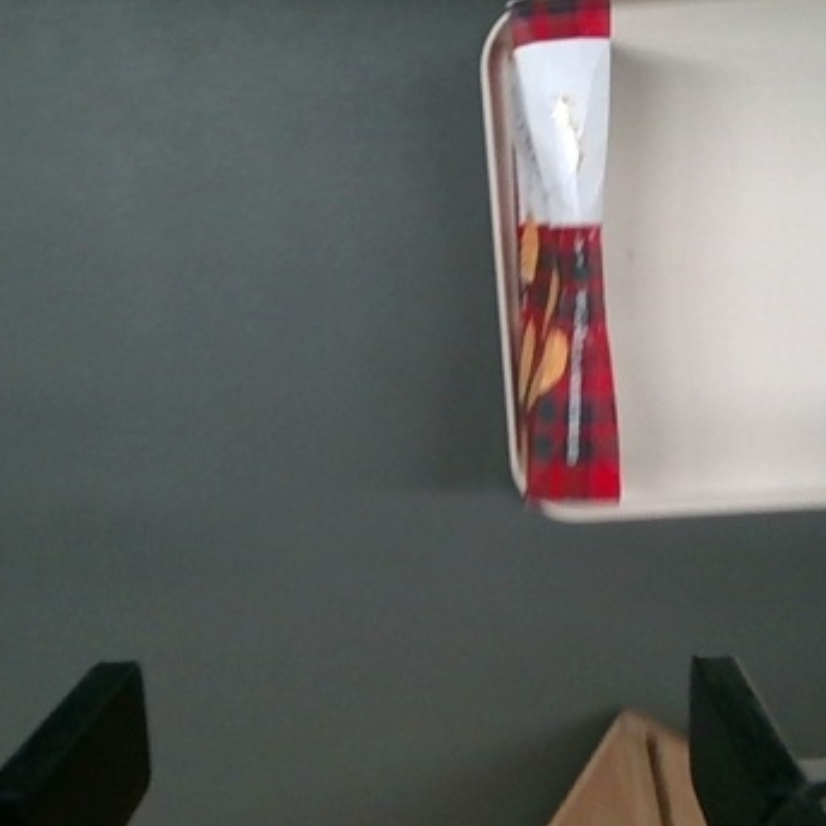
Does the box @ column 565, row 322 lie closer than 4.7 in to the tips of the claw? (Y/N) N.
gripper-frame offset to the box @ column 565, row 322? 1.9 in right, 1.3 in up, 9.3 in forward.
